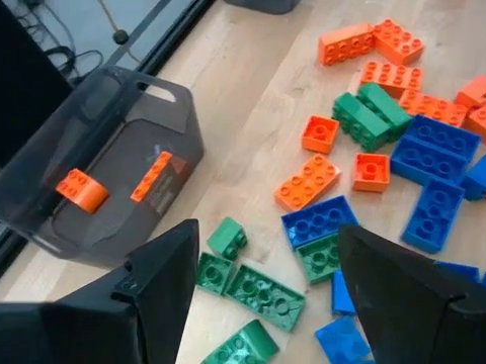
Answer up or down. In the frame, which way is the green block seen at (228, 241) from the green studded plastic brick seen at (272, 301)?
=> up
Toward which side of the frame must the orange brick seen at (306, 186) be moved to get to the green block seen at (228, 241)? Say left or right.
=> left
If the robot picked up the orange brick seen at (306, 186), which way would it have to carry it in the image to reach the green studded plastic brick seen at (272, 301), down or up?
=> down
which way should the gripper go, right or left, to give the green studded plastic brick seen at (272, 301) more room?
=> left
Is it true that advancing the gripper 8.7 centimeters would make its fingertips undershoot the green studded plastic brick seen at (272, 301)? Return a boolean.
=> true
